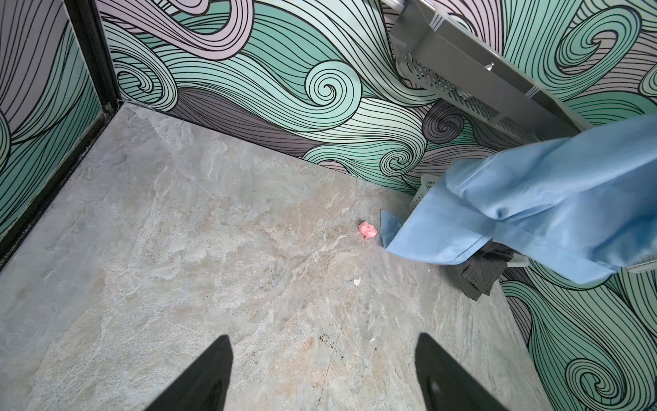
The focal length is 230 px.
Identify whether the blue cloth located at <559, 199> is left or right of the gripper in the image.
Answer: Right
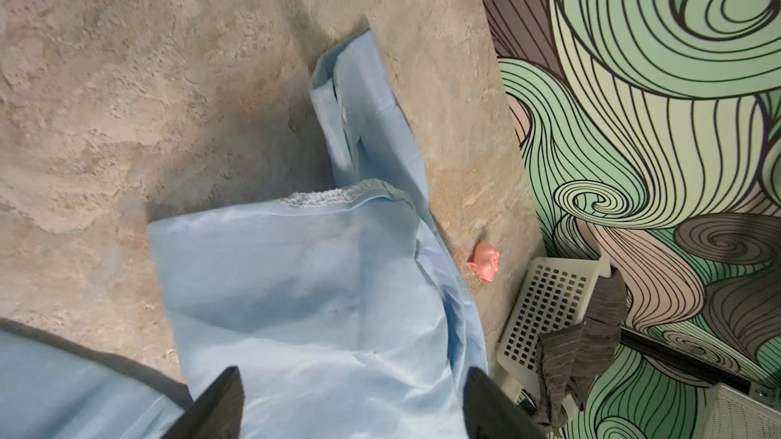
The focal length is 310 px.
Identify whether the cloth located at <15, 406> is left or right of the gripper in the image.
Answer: Left
